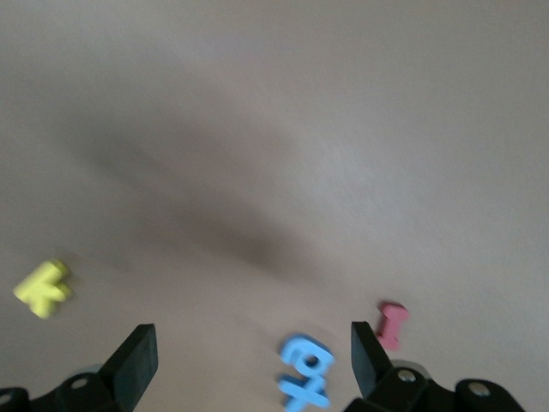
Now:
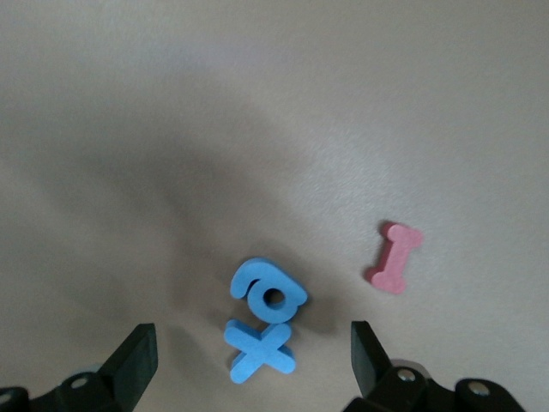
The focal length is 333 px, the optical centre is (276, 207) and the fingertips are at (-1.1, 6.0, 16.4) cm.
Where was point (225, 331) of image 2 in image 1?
[280, 384]
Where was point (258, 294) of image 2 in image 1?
[300, 360]
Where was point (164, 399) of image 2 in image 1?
out of view
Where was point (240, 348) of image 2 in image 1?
[291, 394]
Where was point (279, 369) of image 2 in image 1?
[318, 405]
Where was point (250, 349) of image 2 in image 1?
[297, 394]
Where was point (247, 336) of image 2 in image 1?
[295, 386]
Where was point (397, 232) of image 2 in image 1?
[390, 310]
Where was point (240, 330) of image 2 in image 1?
[290, 382]
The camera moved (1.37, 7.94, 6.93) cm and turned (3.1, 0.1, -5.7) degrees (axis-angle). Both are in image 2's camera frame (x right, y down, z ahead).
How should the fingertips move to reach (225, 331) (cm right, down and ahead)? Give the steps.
Same point in image 1: (280, 384)
Lens distortion: small
Without the rotation = (280, 384) rotated by (-3.1, -0.1, 5.7) degrees = (260, 407)
Parallax in y = 407 - 331 = 76 px
Pixels from centre = 407 - 207 = 200 px
Depth = (focal length * move down - pixels from centre * move ahead) / parallax = (333 * 7.94 - 200 * 6.93) / 76 = (2644.02 - 1386) / 76 = 1258.02 / 76 = 16.6 cm
Right of the camera = (x - centre x) * depth / focal length = (225 - 276) * 16.6 / 333 = -2.5 cm
Down from the camera = (y - centre y) * depth / focal length = (331 - 207) * 16.6 / 333 = 6.2 cm
Offset = (right, down, depth) - fingertips = (-2.5, 6.2, 16.6) - (-1.1, 6.0, 16.4) = (-1.4, 0.2, 0.2) cm
If I closed now, would that point be between the fingertips? yes
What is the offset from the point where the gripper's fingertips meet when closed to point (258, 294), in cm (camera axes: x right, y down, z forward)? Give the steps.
Same point in image 1: (300, 360)
Lens distortion: small
Without the rotation = (300, 360) rotated by (-3.1, -0.1, 5.7) degrees = (283, 384)
Parallax in y = 384 - 294 = 90 px
Pixels from centre = 384 - 207 = 177 px
Depth = (focal length * move down - pixels from centre * move ahead) / parallax = (333 * 7.94 - 177 * 6.93) / 90 = (2644.02 - 1226.61) / 90 = 1417.41 / 90 = 15.7 cm
Right of the camera = (x - centre x) * depth / focal length = (258 - 276) * 15.7 / 333 = -0.8 cm
Down from the camera = (y - centre y) * depth / focal length = (294 - 207) * 15.7 / 333 = 4.1 cm
Offset = (right, down, depth) - fingertips = (-0.8, 4.1, 15.7) - (-1.1, 6.0, 16.4) = (0.3, -1.9, -0.7) cm
If I closed now, would that point be between the fingertips? no
